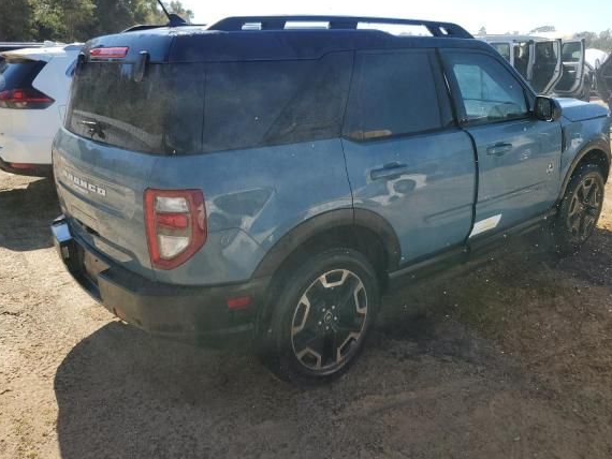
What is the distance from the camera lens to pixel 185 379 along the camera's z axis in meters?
2.89

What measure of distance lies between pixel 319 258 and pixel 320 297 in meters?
0.25

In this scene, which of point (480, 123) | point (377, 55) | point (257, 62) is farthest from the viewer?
point (480, 123)

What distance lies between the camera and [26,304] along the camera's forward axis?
368 cm

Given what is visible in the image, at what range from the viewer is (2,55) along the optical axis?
17.9 feet

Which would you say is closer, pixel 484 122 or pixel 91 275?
pixel 91 275

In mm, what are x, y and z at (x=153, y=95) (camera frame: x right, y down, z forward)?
(-670, -586, 2199)

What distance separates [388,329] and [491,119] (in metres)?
1.60

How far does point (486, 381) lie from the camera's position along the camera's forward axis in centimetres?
285

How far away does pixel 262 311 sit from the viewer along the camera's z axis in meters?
2.47

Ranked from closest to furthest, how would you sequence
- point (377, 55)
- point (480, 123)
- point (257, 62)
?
point (257, 62) < point (377, 55) < point (480, 123)

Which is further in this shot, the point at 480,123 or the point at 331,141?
the point at 480,123

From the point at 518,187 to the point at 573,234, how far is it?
1201 millimetres

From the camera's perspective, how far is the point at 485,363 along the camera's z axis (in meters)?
3.01

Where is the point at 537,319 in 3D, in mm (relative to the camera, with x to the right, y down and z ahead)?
(1618, 626, 3495)

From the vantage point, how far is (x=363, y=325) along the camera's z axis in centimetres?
290

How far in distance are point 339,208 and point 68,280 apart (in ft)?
8.60

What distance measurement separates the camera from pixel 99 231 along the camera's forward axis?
2.60m

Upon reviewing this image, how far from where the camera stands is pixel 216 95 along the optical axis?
86.5 inches

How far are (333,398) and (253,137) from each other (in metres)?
1.46

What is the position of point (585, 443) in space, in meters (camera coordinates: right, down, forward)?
(1.33, 1.02, 2.39)

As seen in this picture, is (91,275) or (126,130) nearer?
(126,130)

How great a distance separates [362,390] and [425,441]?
1.55ft
